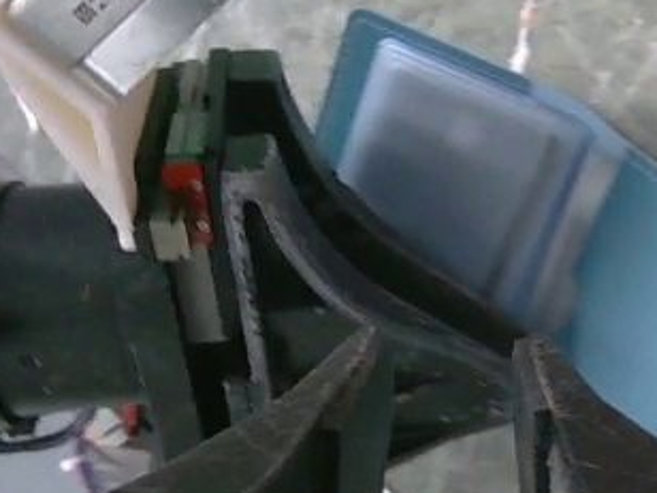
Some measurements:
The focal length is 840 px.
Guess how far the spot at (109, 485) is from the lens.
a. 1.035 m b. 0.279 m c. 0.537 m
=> c
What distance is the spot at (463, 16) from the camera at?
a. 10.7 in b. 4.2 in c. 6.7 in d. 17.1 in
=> a
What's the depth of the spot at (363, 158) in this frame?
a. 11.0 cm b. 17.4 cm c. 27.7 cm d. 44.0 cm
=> c
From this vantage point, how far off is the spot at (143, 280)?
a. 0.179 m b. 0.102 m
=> a
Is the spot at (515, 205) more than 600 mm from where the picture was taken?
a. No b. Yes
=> a
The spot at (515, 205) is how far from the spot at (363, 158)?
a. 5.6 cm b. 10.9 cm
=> a
